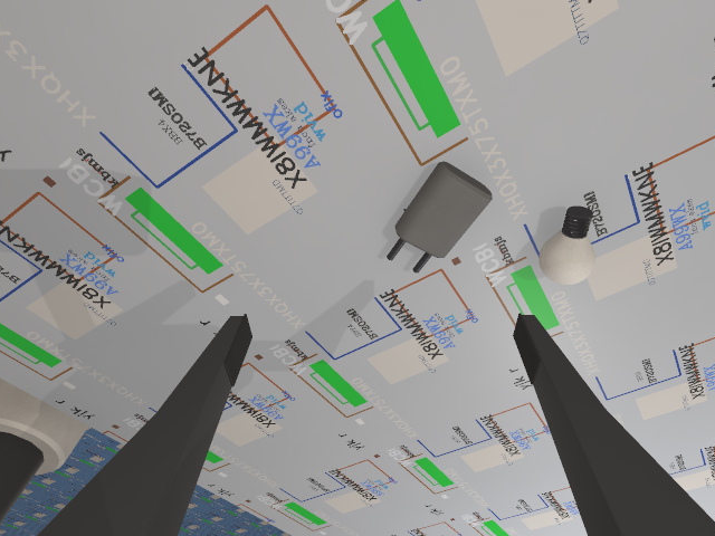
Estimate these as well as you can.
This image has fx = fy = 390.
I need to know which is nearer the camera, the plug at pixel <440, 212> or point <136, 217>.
The plug at pixel <440, 212>.

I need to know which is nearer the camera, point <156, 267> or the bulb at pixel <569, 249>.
The bulb at pixel <569, 249>.

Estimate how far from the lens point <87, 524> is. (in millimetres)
Approximately 91 millimetres.

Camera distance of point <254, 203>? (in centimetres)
Approximately 24 centimetres.

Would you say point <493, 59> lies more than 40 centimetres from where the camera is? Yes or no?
No.

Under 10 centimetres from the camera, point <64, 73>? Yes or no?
No.

